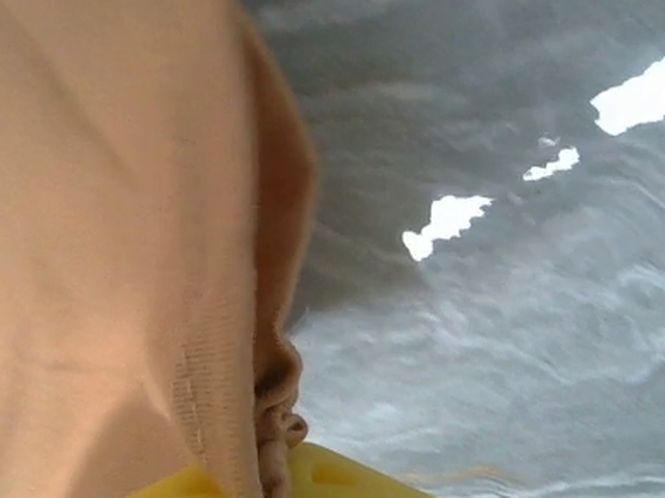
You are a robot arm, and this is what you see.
Query: What's the z-distance of the spot at pixel (x=9, y=109) from the camera?
Result: Looks like 9.1 cm.
Query: Which is farther out, the spot at pixel (x=535, y=455) or the spot at pixel (x=624, y=35)?
Result: The more distant is the spot at pixel (x=535, y=455).
Query: Quick one: depth of the spot at pixel (x=341, y=309)?
Result: Estimated at 10.9 cm.
